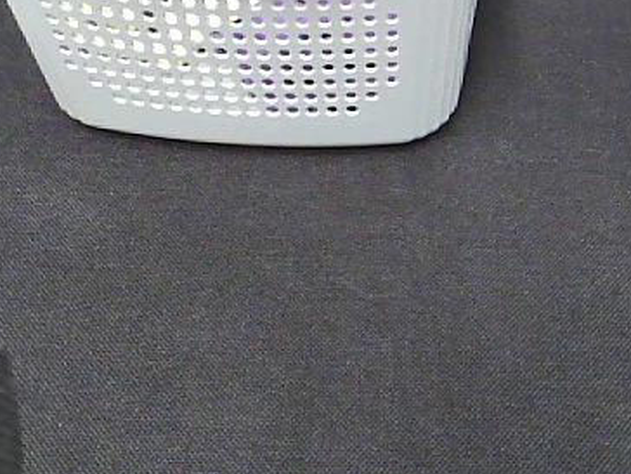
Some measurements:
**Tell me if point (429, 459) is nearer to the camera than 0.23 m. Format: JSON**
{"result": false}

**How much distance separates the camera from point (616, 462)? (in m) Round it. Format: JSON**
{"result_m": 0.36}

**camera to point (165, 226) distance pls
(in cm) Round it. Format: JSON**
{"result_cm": 45}

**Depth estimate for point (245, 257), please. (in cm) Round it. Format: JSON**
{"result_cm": 43}

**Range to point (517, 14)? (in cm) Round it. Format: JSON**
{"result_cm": 52}

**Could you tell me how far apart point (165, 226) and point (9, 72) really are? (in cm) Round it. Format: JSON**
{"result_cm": 17}

